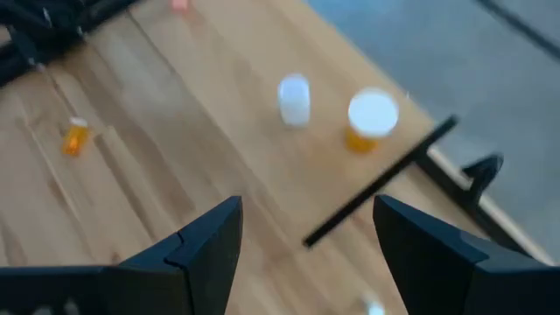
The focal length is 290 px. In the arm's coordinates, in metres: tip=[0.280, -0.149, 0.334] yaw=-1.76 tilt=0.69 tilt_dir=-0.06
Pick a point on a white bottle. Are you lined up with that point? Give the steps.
White bottle: pixel (294, 99)
Spot straight below the gripper: (316, 234)
Offset right in the picture ≈ -0.017 m
Offset up in the picture ≈ 0.125 m
Picture right, in the arm's axes = (cos(yaw), sin(yaw)) = (cos(-1.76), sin(-1.76)) = (-0.188, -0.982)
Picture up, in the arm's axes = (-sin(yaw), cos(yaw)) = (0.982, -0.188)
Move = offset right · picture right + offset up · picture up = -0.017 · (-0.188, -0.982) + 0.125 · (0.982, -0.188) = (0.126, -0.007) m
Target = tip + move = (0.280, -0.149) + (0.126, -0.007) = (0.406, -0.156) m
Length of the move = √(0.126² + (-0.007)²) = 0.126 m
Lined up (within 0.02 m)? 0.126 ≥ 0.02, so no
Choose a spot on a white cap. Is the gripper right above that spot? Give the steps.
White cap: pixel (374, 108)
Spot straight below the gripper: (316, 234)
Offset right in the picture ≈ 0.056 m
Offset up in the picture ≈ 0.108 m
Picture right, in the arm's axes = (cos(yaw), sin(yaw)) = (cos(-1.76), sin(-1.76)) = (-0.188, -0.982)
Picture up, in the arm's axes = (-sin(yaw), cos(yaw)) = (0.982, -0.188)
Move = offset right · picture right + offset up · picture up = 0.056 · (-0.188, -0.982) + 0.108 · (0.982, -0.188) = (0.096, -0.075) m
Target = tip + move = (0.280, -0.149) + (0.096, -0.075) = (0.376, -0.224) m
Length of the move = √(0.096² + (-0.075)²) = 0.122 m
Lined up (within 0.02 m)? 0.122 ≥ 0.02, so no
